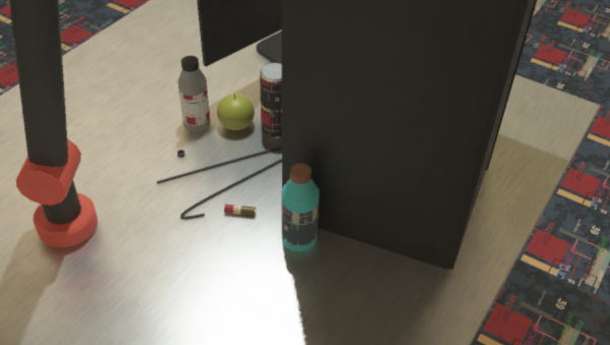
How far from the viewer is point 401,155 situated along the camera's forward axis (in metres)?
0.954

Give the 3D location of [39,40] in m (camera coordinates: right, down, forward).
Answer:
(-0.315, -0.157, 0.840)

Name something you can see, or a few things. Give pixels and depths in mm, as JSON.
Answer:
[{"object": "bottle", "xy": [193, 96], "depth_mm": 1228}, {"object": "battery", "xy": [239, 210], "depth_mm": 1133}, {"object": "can", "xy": [271, 100], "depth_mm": 1212}]

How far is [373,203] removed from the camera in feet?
3.405

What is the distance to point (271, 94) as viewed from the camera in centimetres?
120.2

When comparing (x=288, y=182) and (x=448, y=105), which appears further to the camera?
(x=288, y=182)

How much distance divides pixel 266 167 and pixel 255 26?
28.1 cm

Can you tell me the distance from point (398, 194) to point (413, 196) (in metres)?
0.023

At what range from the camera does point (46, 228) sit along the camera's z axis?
1067mm

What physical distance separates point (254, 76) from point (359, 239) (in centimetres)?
46.5

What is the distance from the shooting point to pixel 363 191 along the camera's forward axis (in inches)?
40.57

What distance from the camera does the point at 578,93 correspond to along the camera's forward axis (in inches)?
96.81

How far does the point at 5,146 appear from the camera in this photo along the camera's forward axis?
124.7cm

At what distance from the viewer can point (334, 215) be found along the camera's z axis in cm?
109.0

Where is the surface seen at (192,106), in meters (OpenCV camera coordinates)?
(-0.198, -0.117, 1.244)

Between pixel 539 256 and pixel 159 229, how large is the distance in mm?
1203

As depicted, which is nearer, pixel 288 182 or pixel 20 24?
pixel 20 24
